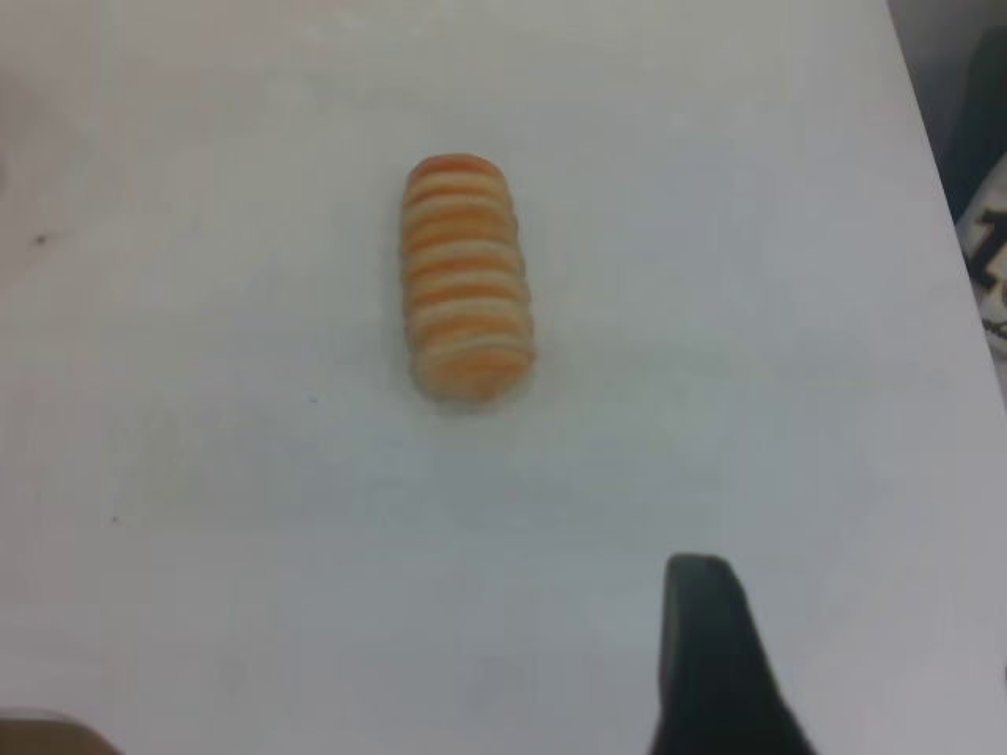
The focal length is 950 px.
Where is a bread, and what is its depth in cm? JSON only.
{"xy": [466, 298], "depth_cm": 45.7}
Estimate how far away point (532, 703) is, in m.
0.404
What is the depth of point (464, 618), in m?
0.419
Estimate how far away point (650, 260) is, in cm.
53.2
